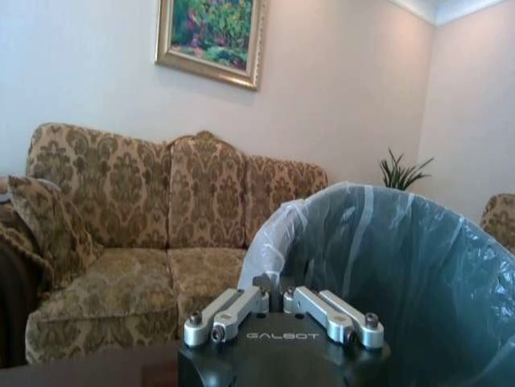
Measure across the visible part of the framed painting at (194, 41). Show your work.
Real span ≈ 80.0 cm
Opposite edges: (157, 39), (262, 45)
Span in the image = √((262 - 157)² + (45 - 39)²) = 105 px
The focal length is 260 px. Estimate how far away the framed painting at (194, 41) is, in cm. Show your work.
Depth = focal length × real span / span in the image = 260 × 80.0 / 105 = 198.1 cm
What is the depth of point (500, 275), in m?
0.236
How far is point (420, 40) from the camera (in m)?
2.966
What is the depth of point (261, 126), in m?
2.243
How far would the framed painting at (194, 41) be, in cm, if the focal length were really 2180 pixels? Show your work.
Depth = focal length × real span / span in the image = 2180 × 80.0 / 105 = 1661.0 cm
